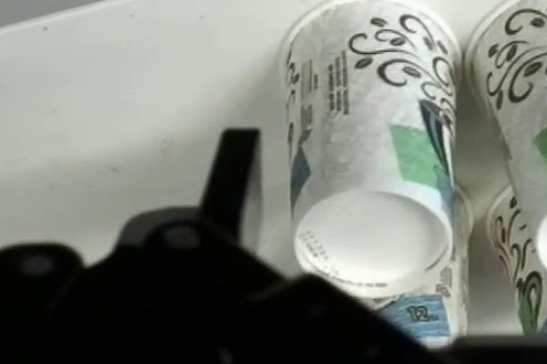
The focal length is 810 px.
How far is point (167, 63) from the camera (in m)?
0.392
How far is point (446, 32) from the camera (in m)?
0.372
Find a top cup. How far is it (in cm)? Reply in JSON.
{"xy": [369, 54], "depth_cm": 33.7}
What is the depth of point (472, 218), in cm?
44.9
